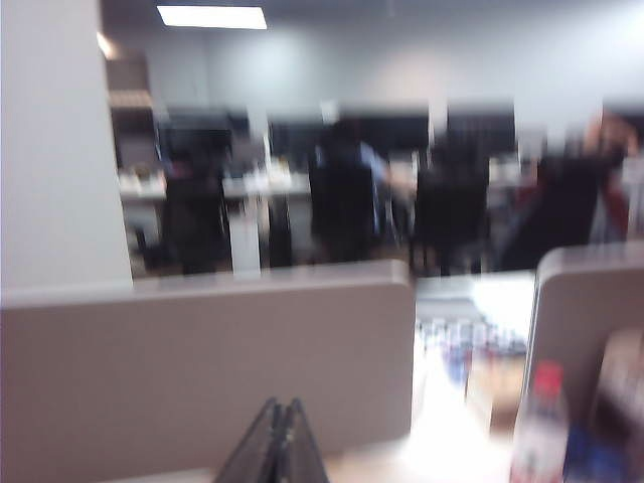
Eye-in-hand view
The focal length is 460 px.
Quick sanity check: point x=549, y=79 more than 1.8 m out from the camera? Reply YES or NO.
YES.

Quick sanity check: point x=173, y=339 more than 1 m out from the camera? Reply YES or NO.
NO.

Quick sanity check: point x=392, y=88 more than 3.6 m out from the camera? Reply YES or NO.
YES.

Quick sanity check: point x=449, y=318 more than 2 m out from the camera? Reply YES or NO.
NO.

Quick sanity check: point x=264, y=439 more than 0.2 m out from the camera? Reply YES or NO.
NO.

Quick sanity check: point x=617, y=19 more than 2 m out from the camera? Reply YES or NO.
YES.

